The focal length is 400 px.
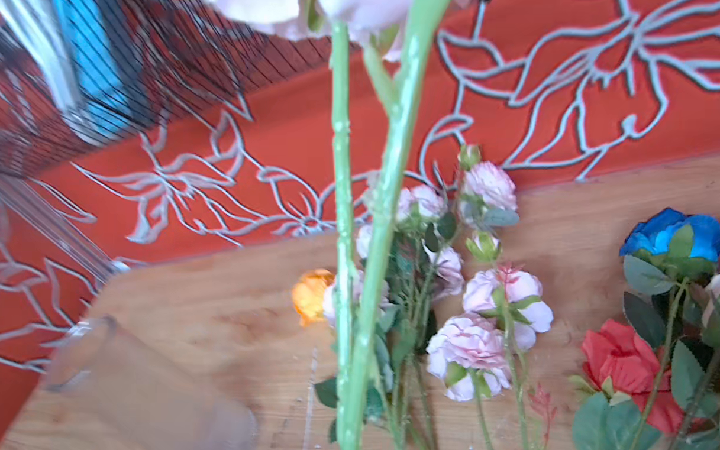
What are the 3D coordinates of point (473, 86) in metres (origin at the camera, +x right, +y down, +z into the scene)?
(0.129, -0.147, 0.470)

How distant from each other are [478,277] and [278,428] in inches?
10.42

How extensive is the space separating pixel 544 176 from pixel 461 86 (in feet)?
0.530

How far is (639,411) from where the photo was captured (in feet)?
0.934

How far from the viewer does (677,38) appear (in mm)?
407

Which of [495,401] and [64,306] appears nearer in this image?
[495,401]

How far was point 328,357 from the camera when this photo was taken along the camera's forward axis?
46.2 centimetres

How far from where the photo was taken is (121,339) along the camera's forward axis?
1.067 ft

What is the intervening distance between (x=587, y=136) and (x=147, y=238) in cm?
74.6

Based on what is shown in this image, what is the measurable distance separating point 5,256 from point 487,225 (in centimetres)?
81.4

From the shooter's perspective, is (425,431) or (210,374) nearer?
(425,431)

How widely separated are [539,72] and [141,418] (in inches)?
20.03

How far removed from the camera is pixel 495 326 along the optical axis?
373mm

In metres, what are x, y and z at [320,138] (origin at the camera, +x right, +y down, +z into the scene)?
(-0.055, -0.110, 0.551)

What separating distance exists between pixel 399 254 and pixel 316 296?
110mm

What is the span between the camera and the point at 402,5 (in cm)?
8.5

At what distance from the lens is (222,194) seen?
0.653m

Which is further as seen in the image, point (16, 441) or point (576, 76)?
point (16, 441)

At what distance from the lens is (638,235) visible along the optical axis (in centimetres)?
36.5

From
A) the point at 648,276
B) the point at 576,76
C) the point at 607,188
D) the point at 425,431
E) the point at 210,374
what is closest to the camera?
the point at 648,276

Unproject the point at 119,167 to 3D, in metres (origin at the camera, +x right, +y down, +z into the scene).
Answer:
(-0.399, -0.088, 0.654)

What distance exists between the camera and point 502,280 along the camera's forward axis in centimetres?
37.7

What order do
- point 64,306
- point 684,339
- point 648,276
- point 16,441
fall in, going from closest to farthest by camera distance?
point 684,339
point 648,276
point 16,441
point 64,306
